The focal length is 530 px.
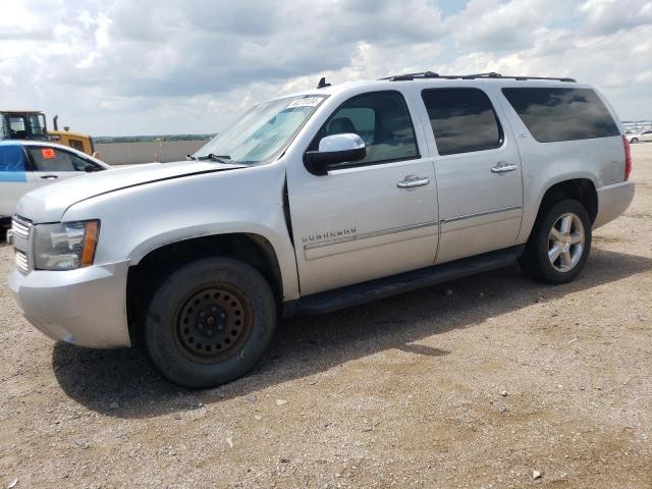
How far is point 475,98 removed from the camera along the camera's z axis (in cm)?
464

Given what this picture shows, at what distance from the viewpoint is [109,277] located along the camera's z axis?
3025mm

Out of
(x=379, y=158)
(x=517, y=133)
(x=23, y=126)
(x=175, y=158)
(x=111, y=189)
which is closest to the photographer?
(x=111, y=189)

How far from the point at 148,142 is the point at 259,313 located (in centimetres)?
4521

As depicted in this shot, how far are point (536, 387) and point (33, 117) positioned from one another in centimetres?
2129

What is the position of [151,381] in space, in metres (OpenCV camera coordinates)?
(-1.18, 0.92, 3.56)

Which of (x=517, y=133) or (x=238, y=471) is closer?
(x=238, y=471)

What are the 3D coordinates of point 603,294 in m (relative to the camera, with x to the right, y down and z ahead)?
(2.53, 0.46, 4.81)

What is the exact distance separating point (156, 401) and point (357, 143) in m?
2.10

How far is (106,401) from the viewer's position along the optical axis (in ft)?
10.8

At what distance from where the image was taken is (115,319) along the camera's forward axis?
3129mm

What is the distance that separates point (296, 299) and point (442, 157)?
164cm

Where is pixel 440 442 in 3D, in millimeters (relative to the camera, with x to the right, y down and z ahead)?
(586, 1014, 2703)

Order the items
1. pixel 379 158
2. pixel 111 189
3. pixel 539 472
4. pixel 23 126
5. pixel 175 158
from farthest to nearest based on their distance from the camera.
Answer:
pixel 175 158 > pixel 23 126 > pixel 379 158 > pixel 111 189 > pixel 539 472

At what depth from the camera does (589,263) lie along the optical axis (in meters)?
5.91

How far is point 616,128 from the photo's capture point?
17.8 feet

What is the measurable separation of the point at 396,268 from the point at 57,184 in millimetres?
2516

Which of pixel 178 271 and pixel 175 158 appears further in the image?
pixel 175 158

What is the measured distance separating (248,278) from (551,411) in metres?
1.96

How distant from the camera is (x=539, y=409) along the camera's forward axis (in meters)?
2.96

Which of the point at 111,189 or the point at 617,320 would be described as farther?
the point at 617,320

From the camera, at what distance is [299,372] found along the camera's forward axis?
11.8 feet

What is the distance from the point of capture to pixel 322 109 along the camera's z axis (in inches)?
151
